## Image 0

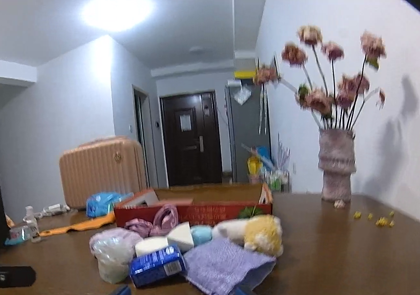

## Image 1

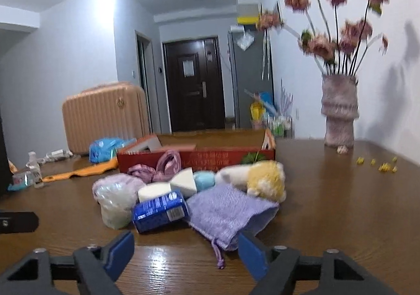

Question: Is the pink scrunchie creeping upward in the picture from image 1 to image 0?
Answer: No.

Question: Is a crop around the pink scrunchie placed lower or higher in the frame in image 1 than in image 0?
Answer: Higher.

